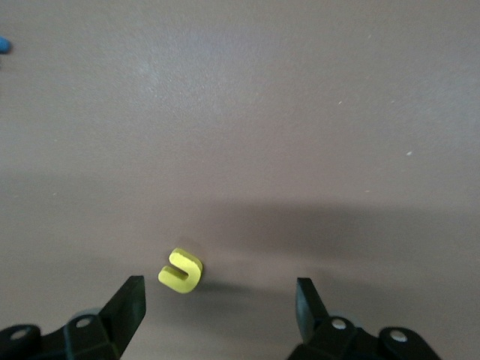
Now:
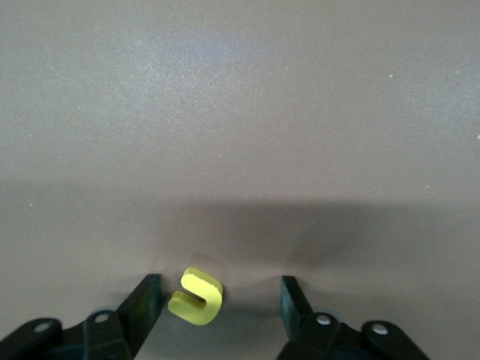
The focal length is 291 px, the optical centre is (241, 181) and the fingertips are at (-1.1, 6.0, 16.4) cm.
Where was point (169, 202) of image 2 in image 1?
[162, 195]
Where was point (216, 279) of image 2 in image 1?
[198, 258]
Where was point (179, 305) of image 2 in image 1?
[167, 277]
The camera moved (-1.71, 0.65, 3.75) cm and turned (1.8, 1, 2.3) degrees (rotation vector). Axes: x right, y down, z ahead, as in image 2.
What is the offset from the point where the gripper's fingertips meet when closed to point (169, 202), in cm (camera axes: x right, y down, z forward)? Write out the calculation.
Match in image 1: (162, 195)
Lens distortion: small
Without the rotation = (162, 195) rotated by (-1.8, -1, -2.3) degrees = (157, 208)
Parallax in x = 157 - 169 = -12 px
Pixels from centre = 157 - 241 = -84 px
Depth = (focal length · move right - pixels from centre · move ahead) / parallax = (291 · (-1.71) - (-84) · 3.75) / (-12) = (-497.61 - (-315)) / (-12) = -182.61 / (-12) = 15.2 cm
Right of the camera = (x - centre x) · depth / focal length = (169 - 241) · 15.2 / 291 = -3.8 cm
Down from the camera = (y - centre y) · depth / focal length = (202 - 181) · 15.2 / 291 = 1.1 cm
Offset = (right, down, depth) - fingertips = (-3.8, 1.1, 15.2) - (-1.1, 6.0, 16.4) = (-2.7, -4.9, -1.2) cm
If I closed now, would that point be between the fingertips? no
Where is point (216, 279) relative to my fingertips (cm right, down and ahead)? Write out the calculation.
Match in image 1: (198, 258)
Lens distortion: small, but the point shifts too little to triangulate reliably
Estimated depth ≈ 15.1 cm
Right of the camera = (x - centre x) · depth / focal length = (216 - 241) · 15.1 / 291 = -1.3 cm
Down from the camera = (y - centre y) · depth / focal length = (279 - 181) · 15.1 / 291 = 5.1 cm
Offset = (right, down, depth) - fingertips = (-1.3, 5.1, 15.1) - (-1.1, 6.0, 16.4) = (-0.2, -0.9, -1.3) cm
If I closed now, would that point be between the fingertips? maybe
